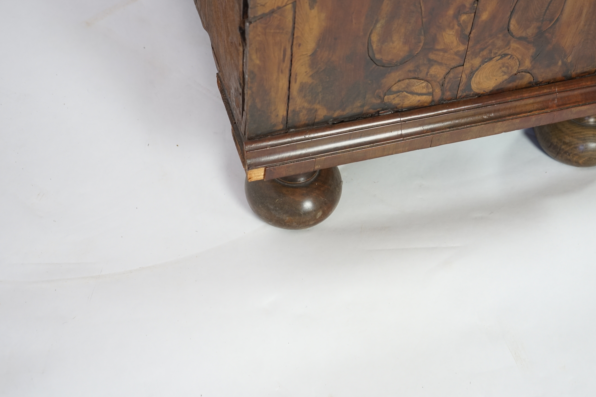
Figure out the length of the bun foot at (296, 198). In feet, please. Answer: 0.4 ft
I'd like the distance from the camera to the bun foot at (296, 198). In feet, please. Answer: 4.5 ft
